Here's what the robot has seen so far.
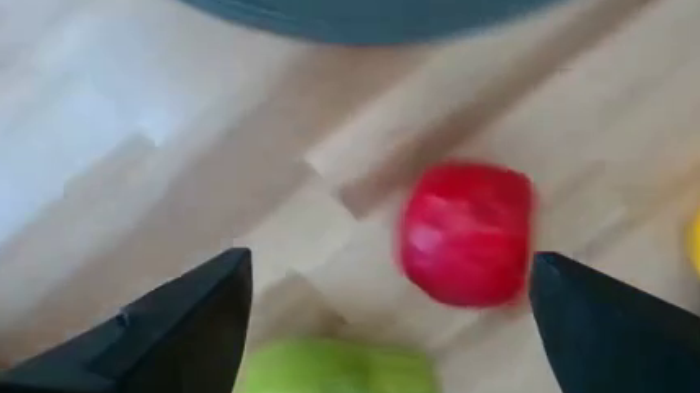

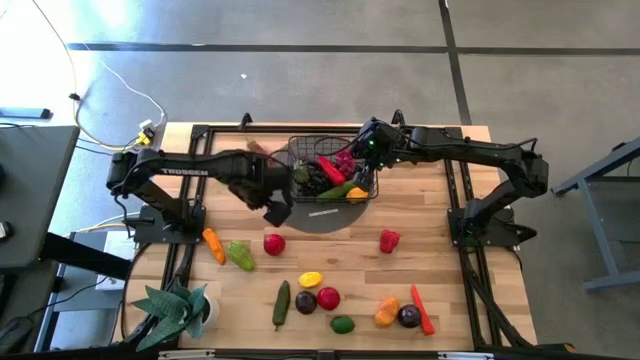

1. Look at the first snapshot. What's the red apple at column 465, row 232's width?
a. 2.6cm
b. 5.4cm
b.
